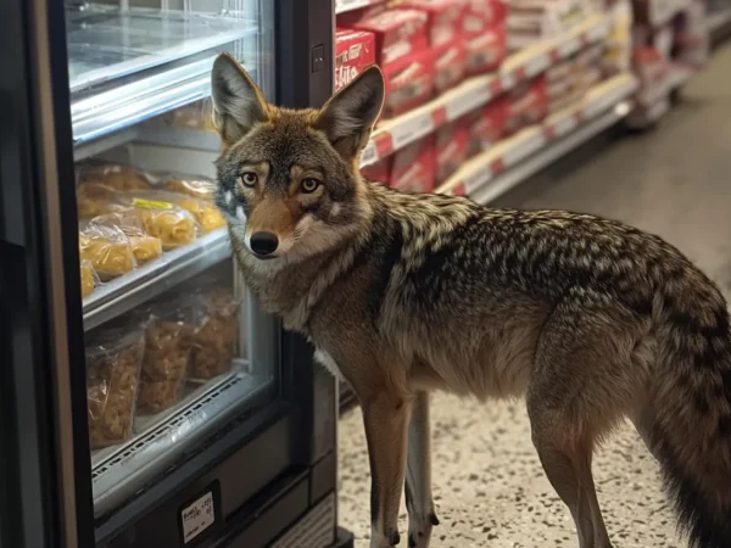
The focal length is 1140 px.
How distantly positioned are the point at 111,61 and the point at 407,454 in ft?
3.66

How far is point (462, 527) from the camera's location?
113 inches

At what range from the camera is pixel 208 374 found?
2.81 metres

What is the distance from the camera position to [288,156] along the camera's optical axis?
218cm

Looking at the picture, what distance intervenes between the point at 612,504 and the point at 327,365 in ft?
3.30

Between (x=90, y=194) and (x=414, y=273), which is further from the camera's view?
(x=90, y=194)

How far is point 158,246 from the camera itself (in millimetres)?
2583

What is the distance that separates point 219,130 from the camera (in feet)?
7.57

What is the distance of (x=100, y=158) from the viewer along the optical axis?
2.94 meters

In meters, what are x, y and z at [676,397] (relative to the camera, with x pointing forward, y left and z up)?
(2.15, -0.58, -0.23)

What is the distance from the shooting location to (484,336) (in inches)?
89.7

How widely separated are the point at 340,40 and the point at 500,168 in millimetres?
1762

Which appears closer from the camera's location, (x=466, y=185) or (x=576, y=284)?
(x=576, y=284)

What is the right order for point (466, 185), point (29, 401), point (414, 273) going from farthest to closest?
1. point (466, 185)
2. point (414, 273)
3. point (29, 401)

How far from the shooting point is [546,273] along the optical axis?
2.21 meters

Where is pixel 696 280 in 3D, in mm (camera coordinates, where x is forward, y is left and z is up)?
(2182, -630, -13)

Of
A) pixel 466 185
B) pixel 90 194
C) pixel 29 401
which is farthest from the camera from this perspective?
pixel 466 185

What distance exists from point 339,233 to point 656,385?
0.68 m

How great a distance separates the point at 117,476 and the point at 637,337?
1.07 m

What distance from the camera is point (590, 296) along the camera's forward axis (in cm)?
215

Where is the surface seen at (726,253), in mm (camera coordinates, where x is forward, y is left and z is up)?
(4716, -1485, 83)

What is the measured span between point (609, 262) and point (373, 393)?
0.55m

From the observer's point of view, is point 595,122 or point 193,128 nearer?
point 193,128
